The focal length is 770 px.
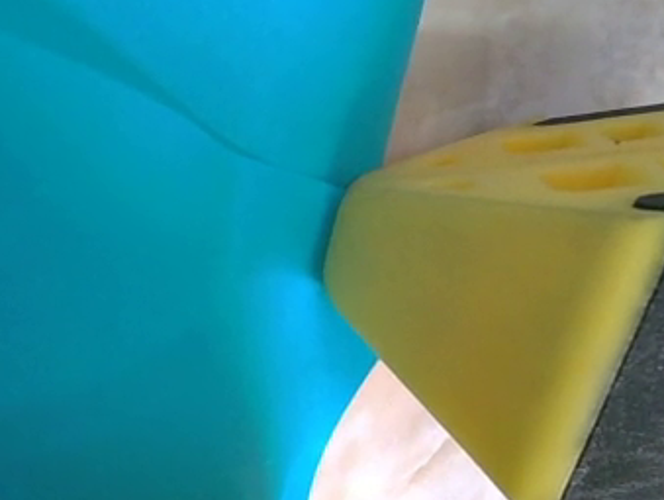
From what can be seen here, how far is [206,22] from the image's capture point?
0.077 m

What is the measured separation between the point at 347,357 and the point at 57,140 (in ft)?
0.188

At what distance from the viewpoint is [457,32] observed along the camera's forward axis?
111 millimetres

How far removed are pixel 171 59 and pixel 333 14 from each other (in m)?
0.024

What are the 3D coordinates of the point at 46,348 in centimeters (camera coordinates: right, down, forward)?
(-2.7, 0.9, 7.3)

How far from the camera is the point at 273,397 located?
101 mm

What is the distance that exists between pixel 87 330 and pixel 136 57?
1.05 inches

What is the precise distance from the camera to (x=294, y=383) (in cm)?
10.4

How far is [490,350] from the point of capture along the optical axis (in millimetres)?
72

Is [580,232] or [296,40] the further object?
[296,40]

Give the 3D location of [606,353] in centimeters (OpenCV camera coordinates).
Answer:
(2.2, 0.8, 6.2)

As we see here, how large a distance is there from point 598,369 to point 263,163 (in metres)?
0.044

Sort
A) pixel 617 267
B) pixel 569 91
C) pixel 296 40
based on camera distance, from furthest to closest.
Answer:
pixel 569 91 > pixel 296 40 > pixel 617 267

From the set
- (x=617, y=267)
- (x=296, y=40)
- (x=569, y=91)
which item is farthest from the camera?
(x=569, y=91)

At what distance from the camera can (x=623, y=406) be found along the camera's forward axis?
6.4cm

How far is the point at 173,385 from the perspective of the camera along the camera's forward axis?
0.087 meters

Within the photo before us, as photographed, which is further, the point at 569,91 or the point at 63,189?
the point at 569,91

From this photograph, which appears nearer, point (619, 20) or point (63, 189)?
point (63, 189)

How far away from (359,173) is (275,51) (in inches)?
0.88

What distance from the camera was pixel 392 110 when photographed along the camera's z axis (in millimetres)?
105

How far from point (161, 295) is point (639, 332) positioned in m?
0.047

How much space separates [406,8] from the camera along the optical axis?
0.100m

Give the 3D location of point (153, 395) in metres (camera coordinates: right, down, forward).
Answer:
(-0.020, 0.016, 0.085)
